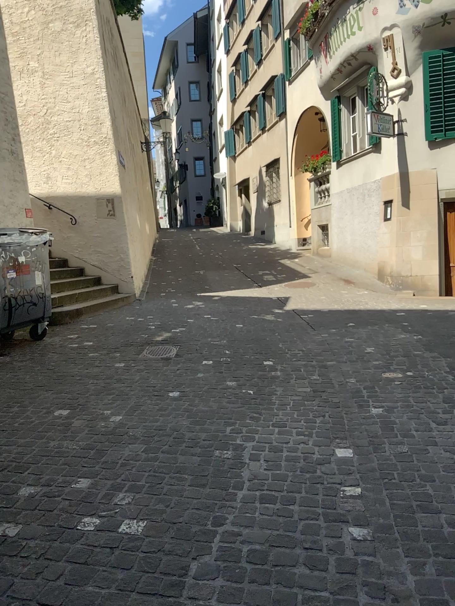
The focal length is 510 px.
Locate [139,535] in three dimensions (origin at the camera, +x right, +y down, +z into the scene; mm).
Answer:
(-378, 999, 2162)

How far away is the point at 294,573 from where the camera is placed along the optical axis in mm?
1907

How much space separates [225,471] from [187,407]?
103 centimetres

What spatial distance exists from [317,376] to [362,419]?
105cm

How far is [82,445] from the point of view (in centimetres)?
305

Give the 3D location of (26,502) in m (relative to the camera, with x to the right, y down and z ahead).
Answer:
(-0.98, 0.97, 2.44)

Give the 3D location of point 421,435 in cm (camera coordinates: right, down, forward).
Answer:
(115, 80, 301)

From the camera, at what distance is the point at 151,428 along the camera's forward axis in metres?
3.28

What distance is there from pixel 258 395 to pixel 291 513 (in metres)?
1.65

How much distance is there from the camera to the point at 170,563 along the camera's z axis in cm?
198

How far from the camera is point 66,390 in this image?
4098 millimetres

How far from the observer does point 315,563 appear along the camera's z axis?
1956 millimetres

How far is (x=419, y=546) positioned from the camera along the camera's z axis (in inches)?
79.8

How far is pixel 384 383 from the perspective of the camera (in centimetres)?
406

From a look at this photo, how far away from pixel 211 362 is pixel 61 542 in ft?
9.49

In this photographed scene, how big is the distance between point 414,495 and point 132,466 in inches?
57.1

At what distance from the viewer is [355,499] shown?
7.82ft
